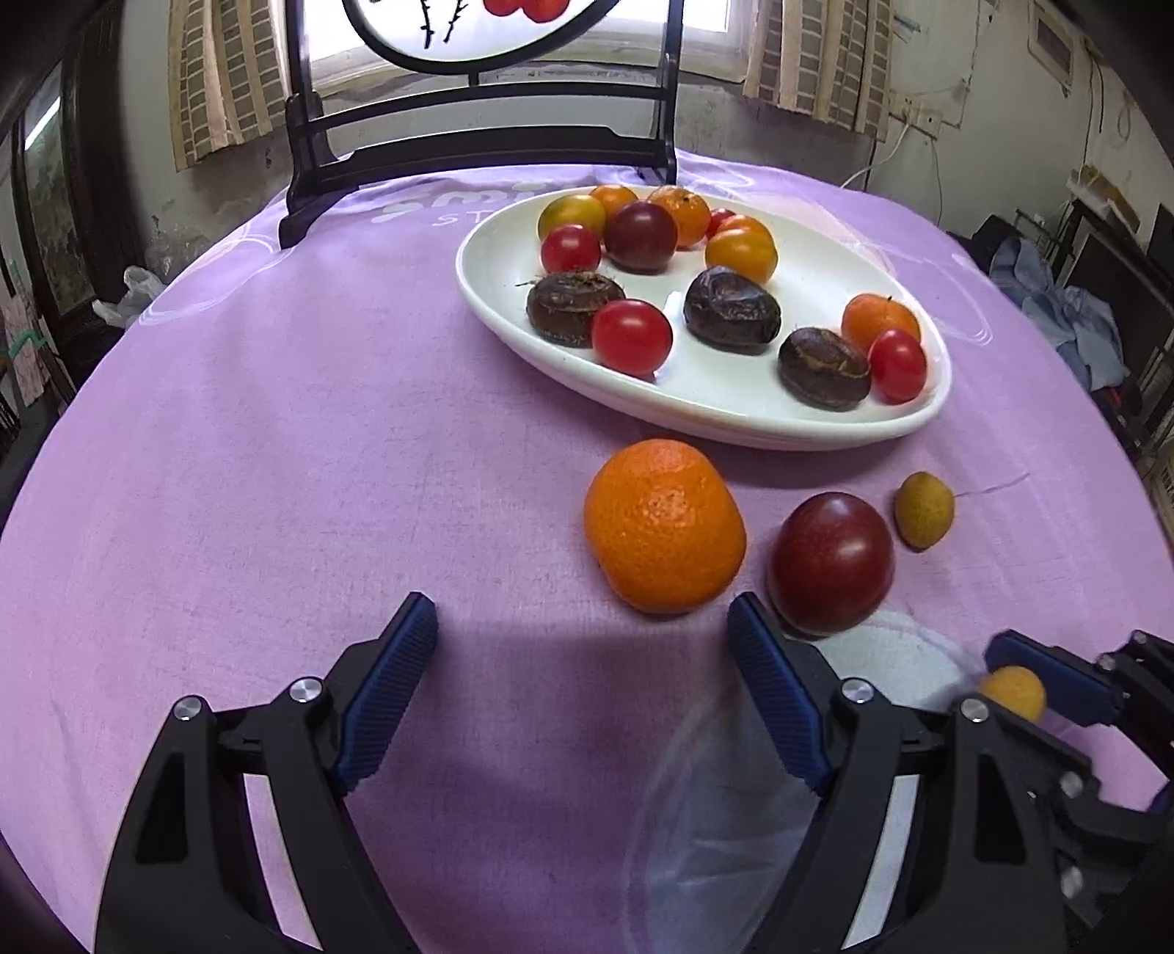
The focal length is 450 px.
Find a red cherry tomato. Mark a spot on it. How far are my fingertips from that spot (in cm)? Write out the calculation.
Where the fingertips would meet: at (579, 600), depth ≈ 13.1 cm
Red cherry tomato: at (629, 332), depth ≈ 15.4 cm
Ahead = object depth - fingertip depth = 15.4 - 13.1 = 2.3 cm
Right of the fingertips ≈ 1.8 cm
Down from the fingertips ≈ -8.8 cm
Distance = √(ahead² + right² + down²) = √(2.3² + 1.8² + (-8.8)²) = 9.3 cm
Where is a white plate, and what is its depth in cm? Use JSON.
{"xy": [817, 266], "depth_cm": 24.9}
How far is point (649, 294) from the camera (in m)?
0.22
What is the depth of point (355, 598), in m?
0.12
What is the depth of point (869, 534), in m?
0.10
